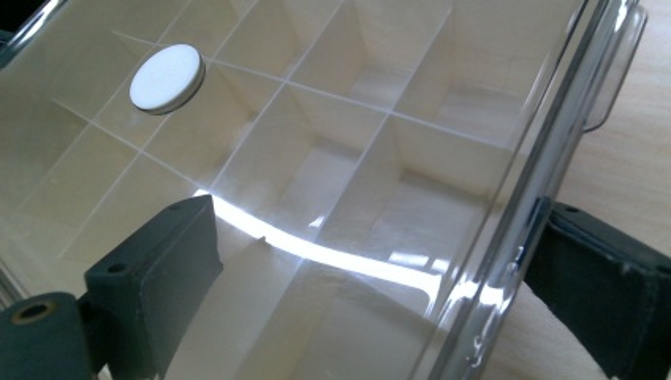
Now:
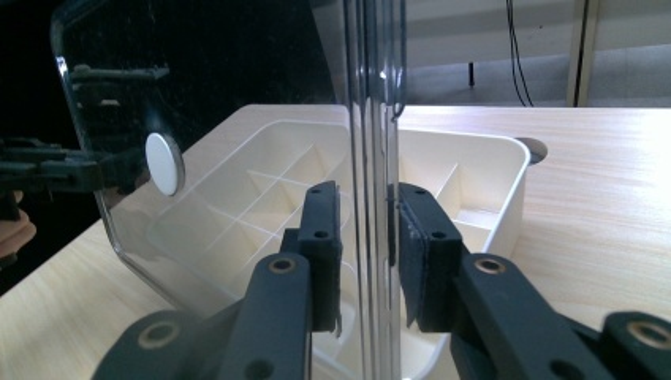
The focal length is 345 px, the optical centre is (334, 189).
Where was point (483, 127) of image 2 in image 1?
out of view
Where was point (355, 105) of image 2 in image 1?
moved
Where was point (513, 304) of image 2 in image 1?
on the gripper
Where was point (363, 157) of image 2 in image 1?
moved
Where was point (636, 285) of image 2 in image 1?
out of view
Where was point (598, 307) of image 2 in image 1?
out of view
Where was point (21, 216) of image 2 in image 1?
out of view
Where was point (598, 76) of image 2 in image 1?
out of view
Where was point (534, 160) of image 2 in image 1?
out of view
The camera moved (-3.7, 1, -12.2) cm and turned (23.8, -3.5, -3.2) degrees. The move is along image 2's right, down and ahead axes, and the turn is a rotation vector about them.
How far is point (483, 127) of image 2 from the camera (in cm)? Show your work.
Match in image 1: out of view, so can't triangulate
Depth ≈ 39.6 cm
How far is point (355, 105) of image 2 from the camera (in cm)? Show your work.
Match in image 1: it moved, so can't triangulate
Depth ≈ 8.2 cm
